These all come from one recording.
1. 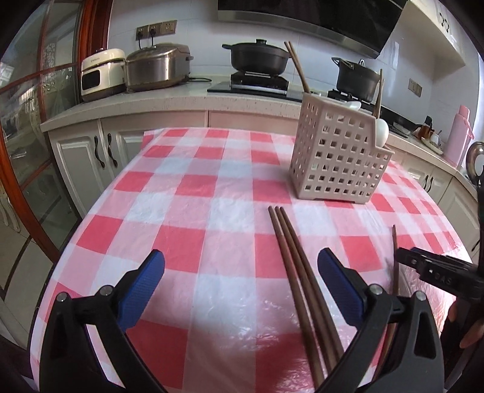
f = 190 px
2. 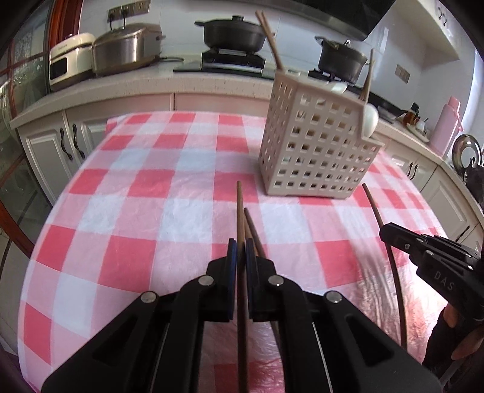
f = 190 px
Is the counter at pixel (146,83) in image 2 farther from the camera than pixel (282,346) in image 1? yes
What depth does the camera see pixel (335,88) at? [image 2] approx. 7 in
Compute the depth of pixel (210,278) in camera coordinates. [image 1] approx. 7 in
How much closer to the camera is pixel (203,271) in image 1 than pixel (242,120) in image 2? 10 in
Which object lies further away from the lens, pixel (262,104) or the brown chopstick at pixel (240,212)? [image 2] pixel (262,104)
